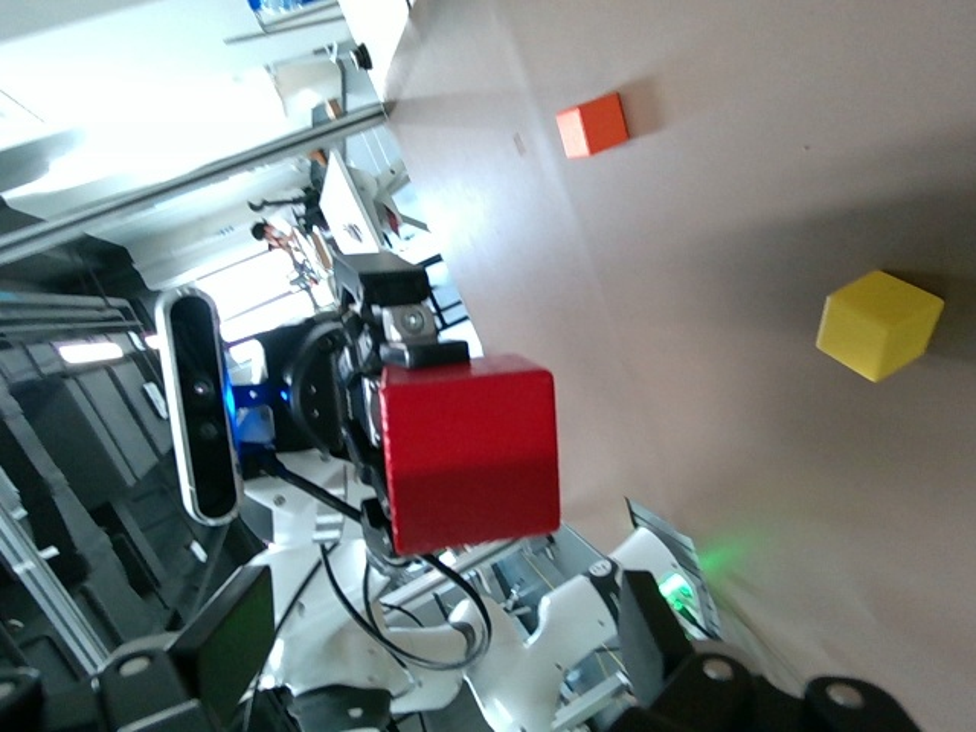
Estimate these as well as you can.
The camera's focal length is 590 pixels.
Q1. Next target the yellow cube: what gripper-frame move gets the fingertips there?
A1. 26.4 cm to the right, 6.5 cm up and 22.2 cm forward

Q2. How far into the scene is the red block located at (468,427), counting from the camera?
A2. 20.6 cm

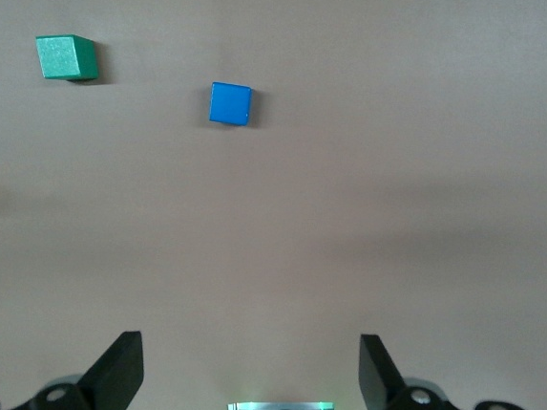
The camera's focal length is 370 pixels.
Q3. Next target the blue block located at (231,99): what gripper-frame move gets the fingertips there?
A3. 4.8 cm to the left, 16.3 cm up and 33.3 cm forward

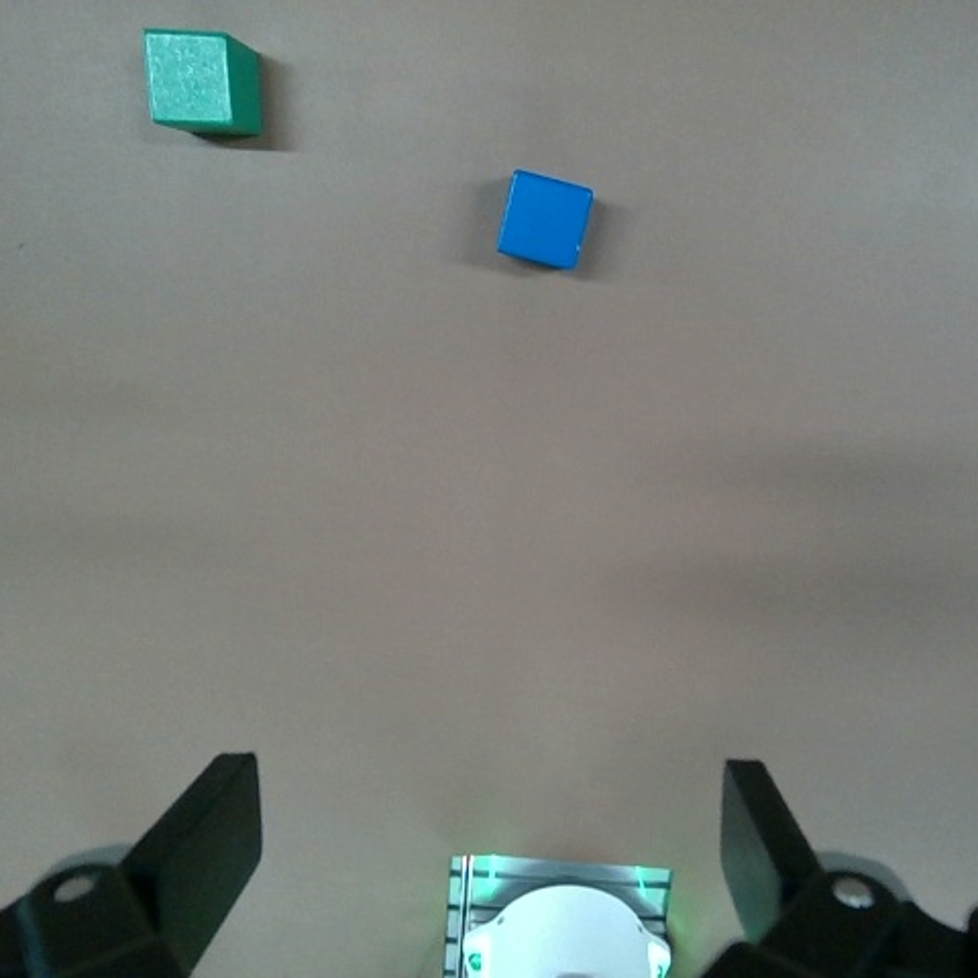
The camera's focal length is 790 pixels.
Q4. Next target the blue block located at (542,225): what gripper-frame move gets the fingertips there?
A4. 0.9 cm to the right, 18.4 cm up and 33.9 cm forward

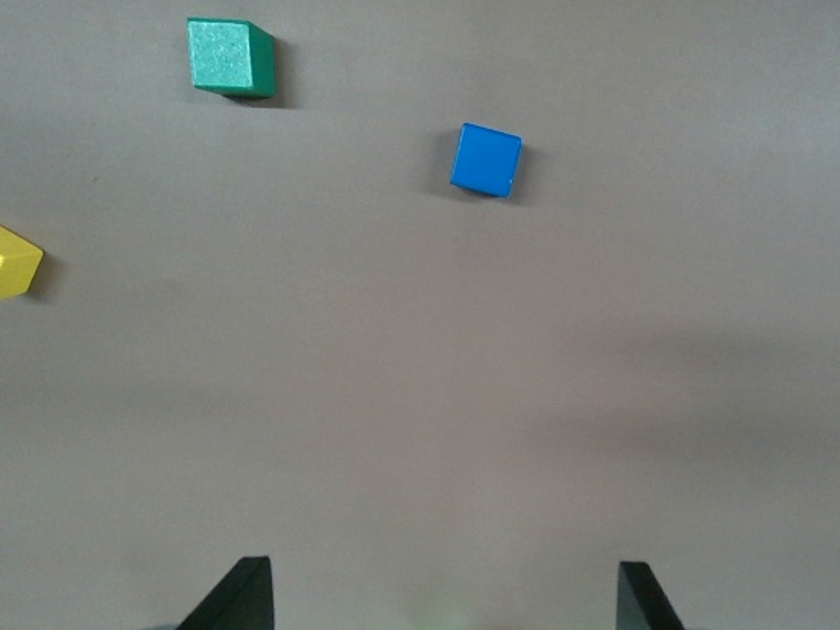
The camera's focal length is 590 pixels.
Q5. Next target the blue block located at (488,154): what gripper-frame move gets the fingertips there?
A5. 1.3 cm to the right, 19.2 cm up and 33.9 cm forward

